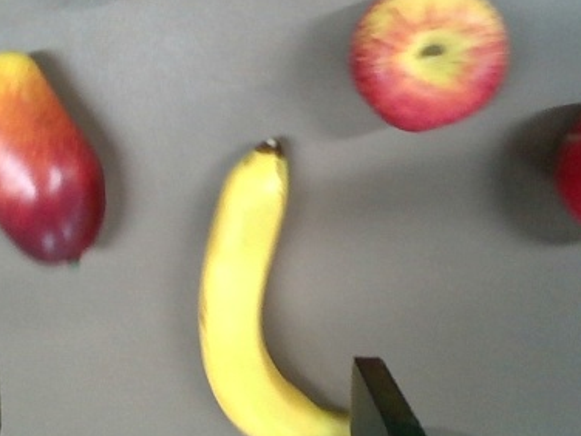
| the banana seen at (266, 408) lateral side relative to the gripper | Right |
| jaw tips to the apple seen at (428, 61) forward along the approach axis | 12.0cm |
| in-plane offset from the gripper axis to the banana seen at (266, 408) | 4.2cm right / 9.8cm down |
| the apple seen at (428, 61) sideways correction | 11.0cm right |
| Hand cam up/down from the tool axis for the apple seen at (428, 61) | Up |
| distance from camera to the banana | 34.8cm |
